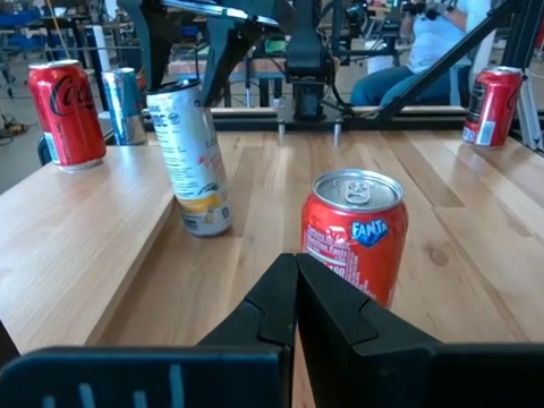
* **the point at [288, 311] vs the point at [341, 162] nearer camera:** The point at [288, 311].
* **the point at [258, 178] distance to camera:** 54 cm.
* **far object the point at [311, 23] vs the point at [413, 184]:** The point at [311, 23].
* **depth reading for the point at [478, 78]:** 62 cm.
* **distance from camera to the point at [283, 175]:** 54 cm.
